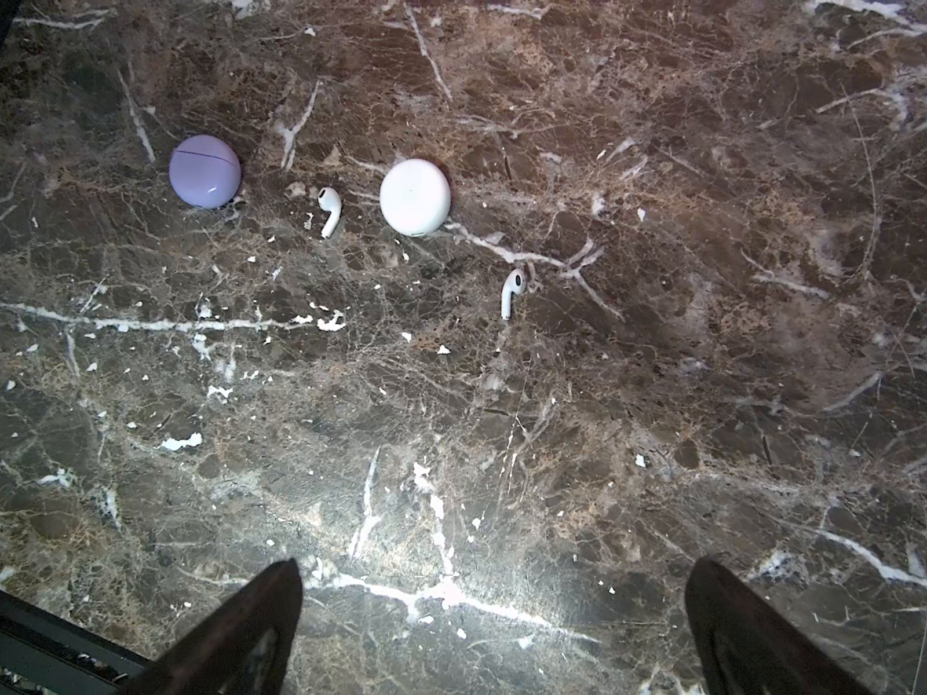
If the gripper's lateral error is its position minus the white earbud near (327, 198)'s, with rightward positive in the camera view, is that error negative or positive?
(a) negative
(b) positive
(b)
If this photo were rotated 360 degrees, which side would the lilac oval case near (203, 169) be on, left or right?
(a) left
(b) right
(a)
